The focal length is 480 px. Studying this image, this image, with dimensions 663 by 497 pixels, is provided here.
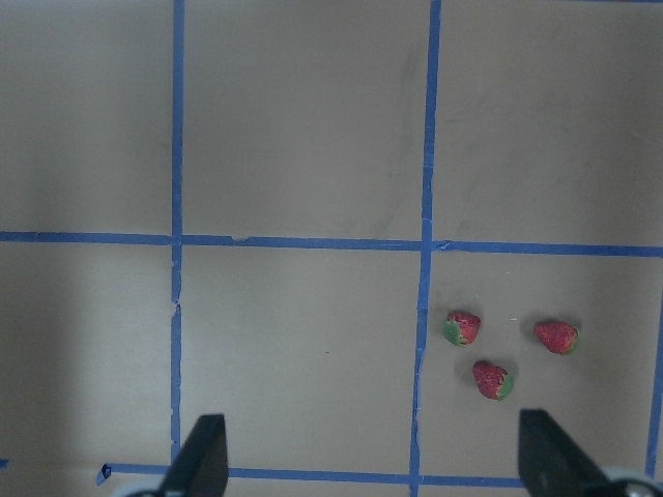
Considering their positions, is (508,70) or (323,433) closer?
(508,70)

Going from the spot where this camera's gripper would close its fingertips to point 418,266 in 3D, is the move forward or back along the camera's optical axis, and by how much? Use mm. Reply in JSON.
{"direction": "forward", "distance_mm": 308}

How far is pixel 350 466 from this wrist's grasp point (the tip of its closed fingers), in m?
0.372

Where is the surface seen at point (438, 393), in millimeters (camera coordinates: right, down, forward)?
(106, 145, 484)

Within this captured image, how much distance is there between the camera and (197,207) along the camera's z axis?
0.465 m

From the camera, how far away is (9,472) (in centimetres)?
50.5

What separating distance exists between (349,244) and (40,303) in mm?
314

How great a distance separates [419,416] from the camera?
19.16 inches

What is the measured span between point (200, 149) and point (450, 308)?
286 mm

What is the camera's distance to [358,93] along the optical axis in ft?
1.476

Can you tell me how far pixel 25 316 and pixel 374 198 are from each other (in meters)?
0.368

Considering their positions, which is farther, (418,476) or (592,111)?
(418,476)

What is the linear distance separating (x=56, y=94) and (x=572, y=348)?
0.539 m

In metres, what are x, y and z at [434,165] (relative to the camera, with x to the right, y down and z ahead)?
(0.096, -0.080, 0.457)

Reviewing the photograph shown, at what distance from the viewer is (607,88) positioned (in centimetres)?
44.4

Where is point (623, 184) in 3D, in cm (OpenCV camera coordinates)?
(27.5, -6.2, 45.5)

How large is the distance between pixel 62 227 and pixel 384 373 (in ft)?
1.144

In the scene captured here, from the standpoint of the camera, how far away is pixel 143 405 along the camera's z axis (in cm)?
49.0

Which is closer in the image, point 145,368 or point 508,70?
point 508,70

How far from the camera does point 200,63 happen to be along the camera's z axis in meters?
0.449

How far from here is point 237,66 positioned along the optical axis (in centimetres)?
44.9

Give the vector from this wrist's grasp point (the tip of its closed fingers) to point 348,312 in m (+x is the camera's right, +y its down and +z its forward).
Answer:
(0.003, 0.004, 0.315)

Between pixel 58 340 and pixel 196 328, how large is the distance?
0.141 m

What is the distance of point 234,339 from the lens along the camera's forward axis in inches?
18.89

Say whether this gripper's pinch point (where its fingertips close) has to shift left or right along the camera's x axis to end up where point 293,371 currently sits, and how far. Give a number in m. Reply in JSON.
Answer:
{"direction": "left", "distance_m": 0.052}
